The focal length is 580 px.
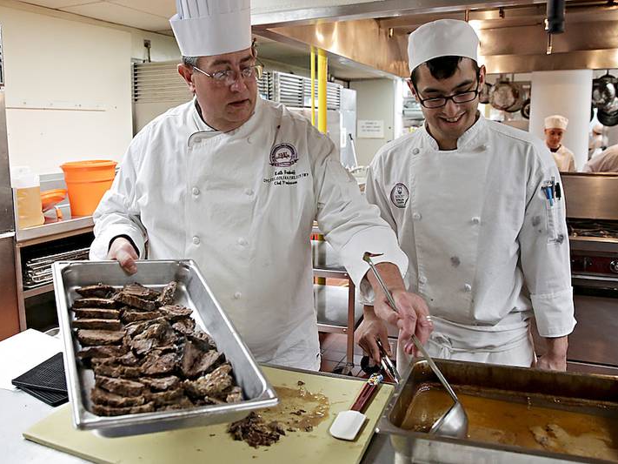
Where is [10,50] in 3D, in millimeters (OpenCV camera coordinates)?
(-2498, -1522, 4808)

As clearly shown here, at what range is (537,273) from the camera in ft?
6.55

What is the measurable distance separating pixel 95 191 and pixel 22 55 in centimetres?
161

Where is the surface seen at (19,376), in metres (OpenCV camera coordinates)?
(-0.80, 0.40, 1.59)

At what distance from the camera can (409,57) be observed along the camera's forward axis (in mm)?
2152

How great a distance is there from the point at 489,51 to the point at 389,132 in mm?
6348

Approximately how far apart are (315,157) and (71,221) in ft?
8.80

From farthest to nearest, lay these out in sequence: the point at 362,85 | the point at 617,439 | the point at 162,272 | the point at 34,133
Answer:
1. the point at 362,85
2. the point at 34,133
3. the point at 162,272
4. the point at 617,439

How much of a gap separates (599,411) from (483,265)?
0.90 m

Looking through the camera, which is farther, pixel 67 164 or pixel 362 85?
pixel 362 85

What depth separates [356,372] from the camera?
4.18 m

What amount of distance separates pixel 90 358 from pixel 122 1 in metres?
4.18

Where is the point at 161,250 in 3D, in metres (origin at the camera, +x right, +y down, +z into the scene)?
(-0.52, 0.06, 2.01)

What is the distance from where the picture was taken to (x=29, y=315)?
427 centimetres

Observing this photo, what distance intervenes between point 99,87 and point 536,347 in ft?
15.3

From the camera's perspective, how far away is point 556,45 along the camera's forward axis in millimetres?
3783

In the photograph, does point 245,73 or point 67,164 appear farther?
point 67,164

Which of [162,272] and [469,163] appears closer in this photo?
[162,272]

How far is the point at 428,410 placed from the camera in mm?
1204

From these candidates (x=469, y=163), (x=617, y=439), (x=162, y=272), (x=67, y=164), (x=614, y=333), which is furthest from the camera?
(x=67, y=164)

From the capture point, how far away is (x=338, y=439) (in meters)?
1.25

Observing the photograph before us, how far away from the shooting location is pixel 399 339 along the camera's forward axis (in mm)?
1435

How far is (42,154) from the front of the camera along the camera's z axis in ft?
16.9
